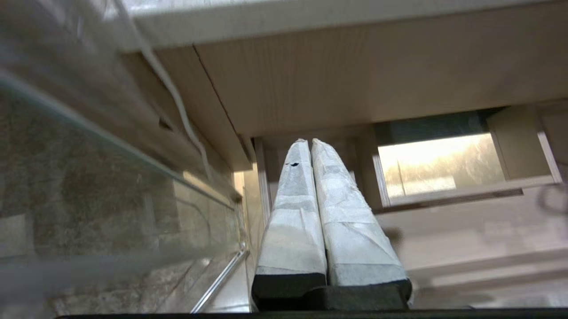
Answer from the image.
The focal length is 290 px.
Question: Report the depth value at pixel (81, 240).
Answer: 9.6 inches.

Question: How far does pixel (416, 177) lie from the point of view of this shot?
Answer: 31.8 inches.

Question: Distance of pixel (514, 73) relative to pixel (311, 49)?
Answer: 14.6 inches.

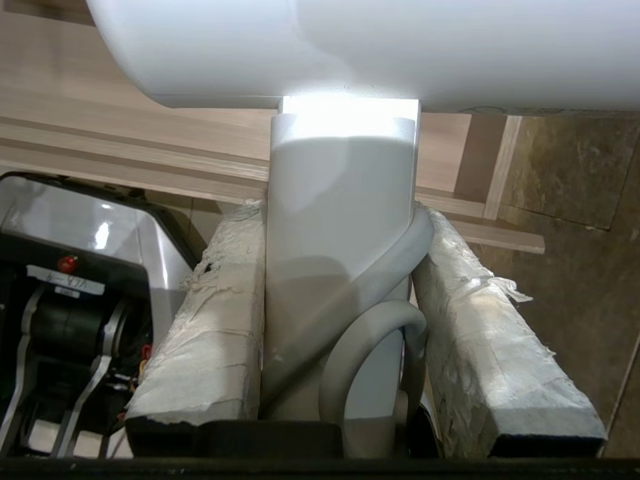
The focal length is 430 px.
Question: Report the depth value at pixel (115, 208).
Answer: 26.2 inches.

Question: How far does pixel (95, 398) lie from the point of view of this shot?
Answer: 33.1 inches.

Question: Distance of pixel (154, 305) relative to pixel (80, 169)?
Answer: 12.5 inches.

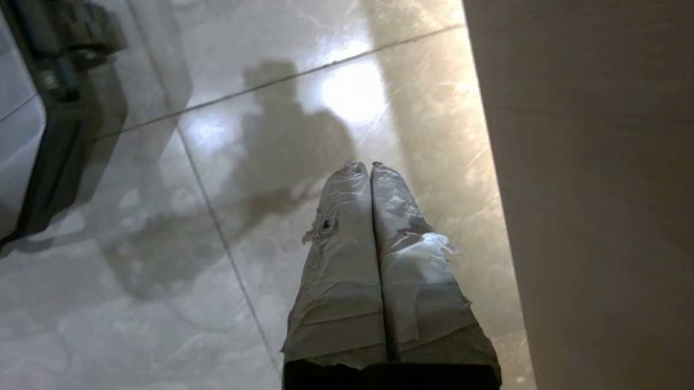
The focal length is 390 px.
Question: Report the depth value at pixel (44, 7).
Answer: 15.5 inches.

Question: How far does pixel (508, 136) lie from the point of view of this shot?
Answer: 15.5 inches.

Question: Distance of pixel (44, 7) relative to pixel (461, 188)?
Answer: 23.9 inches.

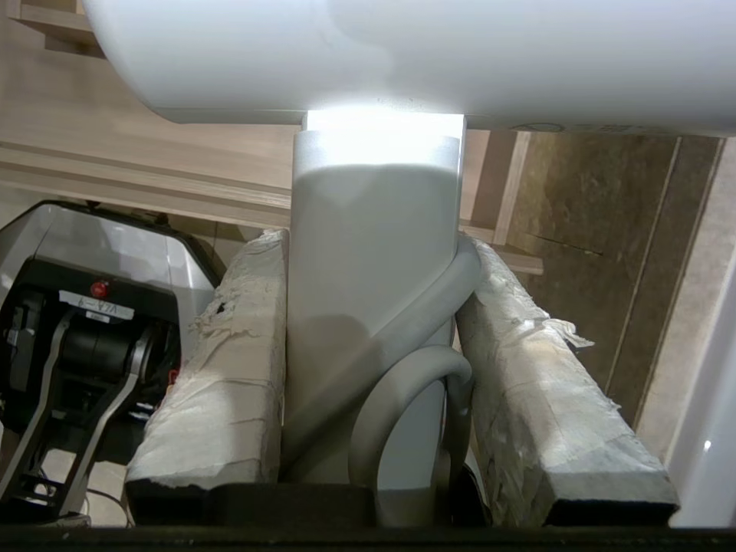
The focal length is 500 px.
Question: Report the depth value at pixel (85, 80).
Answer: 28.4 inches.

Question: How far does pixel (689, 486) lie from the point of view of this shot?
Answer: 22.2 inches.

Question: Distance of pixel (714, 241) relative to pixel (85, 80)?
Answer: 33.3 inches.

